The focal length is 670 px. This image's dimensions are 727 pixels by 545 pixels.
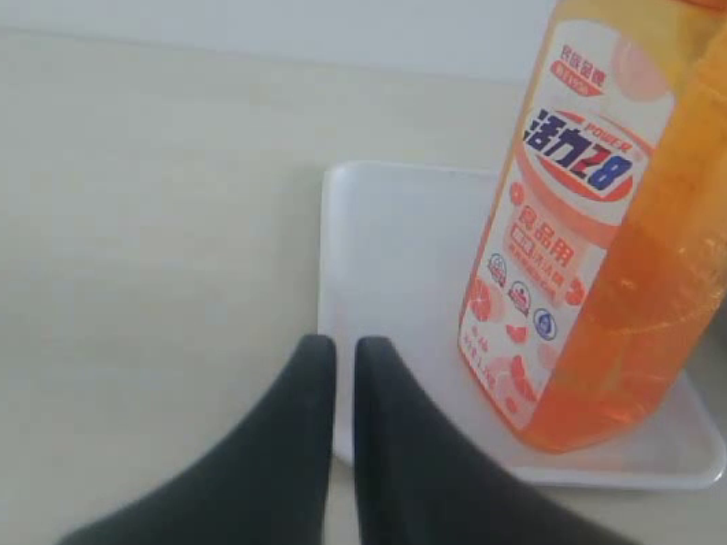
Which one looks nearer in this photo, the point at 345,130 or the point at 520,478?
the point at 520,478

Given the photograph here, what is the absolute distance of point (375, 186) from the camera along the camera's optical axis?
48.3 cm

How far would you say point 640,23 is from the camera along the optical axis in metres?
0.223

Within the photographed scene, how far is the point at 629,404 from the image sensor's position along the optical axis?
307 millimetres

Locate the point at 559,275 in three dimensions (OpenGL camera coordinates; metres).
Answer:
(0.080, -0.001, -0.277)

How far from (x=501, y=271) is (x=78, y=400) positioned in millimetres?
203

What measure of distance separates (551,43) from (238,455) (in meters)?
0.230

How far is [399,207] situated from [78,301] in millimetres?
215

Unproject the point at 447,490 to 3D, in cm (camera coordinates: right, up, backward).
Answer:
(0.8, -2.2, -7.0)

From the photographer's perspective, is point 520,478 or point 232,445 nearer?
point 232,445

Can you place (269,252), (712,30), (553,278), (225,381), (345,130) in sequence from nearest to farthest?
1. (712,30)
2. (553,278)
3. (225,381)
4. (269,252)
5. (345,130)

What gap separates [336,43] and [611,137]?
17.39 inches

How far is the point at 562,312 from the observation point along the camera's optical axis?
279 mm

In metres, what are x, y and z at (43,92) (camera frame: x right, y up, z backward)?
(-0.258, 0.145, -0.536)

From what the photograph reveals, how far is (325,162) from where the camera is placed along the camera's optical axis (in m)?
0.504

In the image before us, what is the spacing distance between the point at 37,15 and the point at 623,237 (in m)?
0.582

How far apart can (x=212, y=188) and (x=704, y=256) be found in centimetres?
31.3

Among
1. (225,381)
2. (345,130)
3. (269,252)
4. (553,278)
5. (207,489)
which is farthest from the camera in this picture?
(345,130)

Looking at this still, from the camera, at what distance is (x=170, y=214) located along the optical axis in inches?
16.99

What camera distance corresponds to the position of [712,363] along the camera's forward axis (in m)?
0.383

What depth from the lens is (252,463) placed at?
7.4 centimetres

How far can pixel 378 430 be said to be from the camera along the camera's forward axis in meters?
0.085

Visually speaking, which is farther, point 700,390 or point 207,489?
point 700,390
